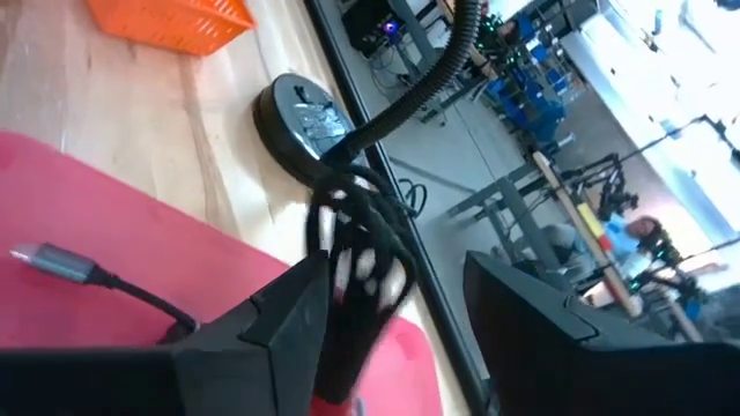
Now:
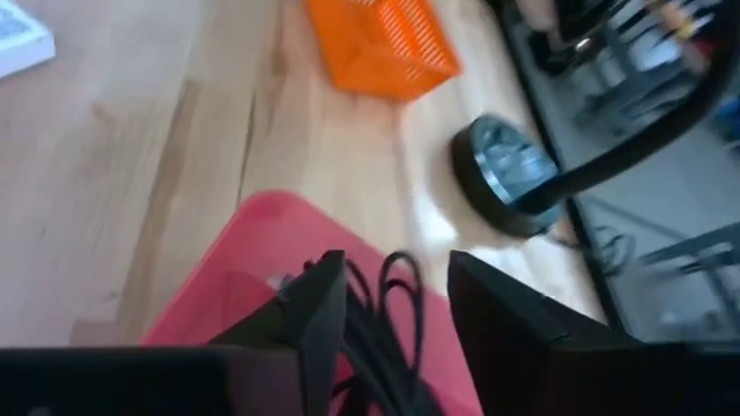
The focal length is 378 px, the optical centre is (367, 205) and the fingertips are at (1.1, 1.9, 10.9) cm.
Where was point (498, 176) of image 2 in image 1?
[305, 132]
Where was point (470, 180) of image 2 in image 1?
[277, 138]
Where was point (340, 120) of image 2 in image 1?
[114, 70]
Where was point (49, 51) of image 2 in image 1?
out of view
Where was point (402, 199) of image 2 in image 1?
[201, 157]
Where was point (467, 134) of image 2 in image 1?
[271, 91]
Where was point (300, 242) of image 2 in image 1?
[54, 198]
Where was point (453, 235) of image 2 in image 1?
[263, 192]
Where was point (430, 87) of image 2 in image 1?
[225, 40]
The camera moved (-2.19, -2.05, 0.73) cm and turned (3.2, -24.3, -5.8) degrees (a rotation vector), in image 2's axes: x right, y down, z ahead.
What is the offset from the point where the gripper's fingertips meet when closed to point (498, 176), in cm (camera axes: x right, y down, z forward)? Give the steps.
In image 1: (305, 132)
Lens distortion: small, but the point shifts too little to triangulate reliably
Estimated depth: about 33.5 cm
Right of the camera = (x - centre x) * depth / focal length = (498 - 367) * 33.5 / 378 = 11.6 cm
Down from the camera = (y - centre y) * depth / focal length = (176 - 205) * 33.5 / 378 = -2.6 cm
From the fingertips = (right, down, depth) - fingertips = (11.6, -2.6, 33.5) - (1.1, 1.9, 10.9) = (10.5, -4.5, 22.6) cm
Between the fingers? no
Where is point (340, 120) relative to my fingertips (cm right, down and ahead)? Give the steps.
In image 1: (114, 70)
Lens distortion: small, but the point shifts too little to triangulate reliably
Estimated depth: about 30.0 cm
Right of the camera = (x - centre x) * depth / focal length = (340 - 367) * 30.0 / 378 = -2.1 cm
Down from the camera = (y - centre y) * depth / focal length = (120 - 205) * 30.0 / 378 = -6.7 cm
From the fingertips = (right, down, depth) - fingertips = (-2.1, -6.7, 30.0) - (1.1, 1.9, 10.9) = (-3.2, -8.6, 19.1) cm
Between the fingers? no
